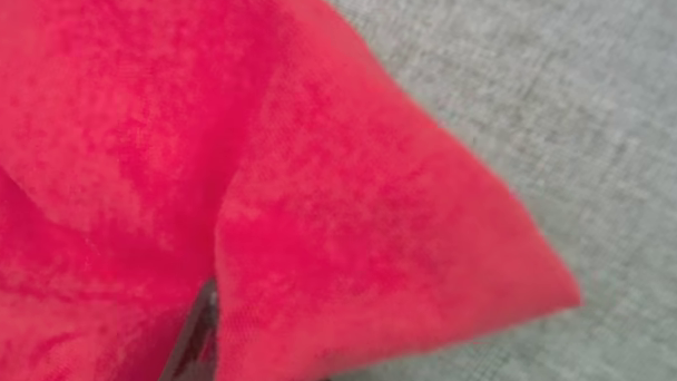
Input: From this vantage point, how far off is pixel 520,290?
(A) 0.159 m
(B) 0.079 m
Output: B
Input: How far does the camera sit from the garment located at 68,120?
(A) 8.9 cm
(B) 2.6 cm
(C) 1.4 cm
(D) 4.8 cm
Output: A
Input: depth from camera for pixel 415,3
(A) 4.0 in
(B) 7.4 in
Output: A
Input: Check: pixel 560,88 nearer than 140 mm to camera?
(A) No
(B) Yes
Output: B
